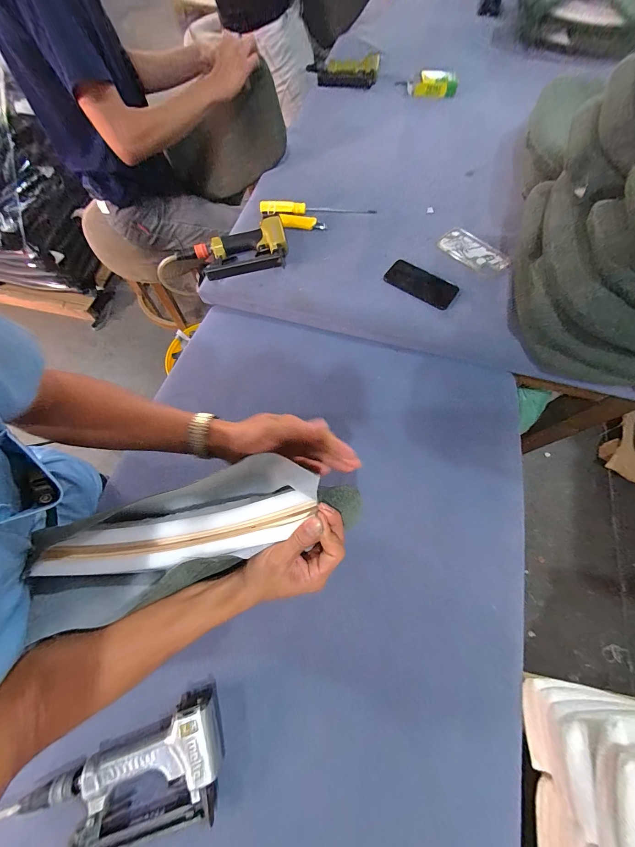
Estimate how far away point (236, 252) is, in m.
0.67
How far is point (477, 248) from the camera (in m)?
0.70
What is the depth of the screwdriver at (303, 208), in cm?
73.7
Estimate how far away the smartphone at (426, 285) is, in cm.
66.8
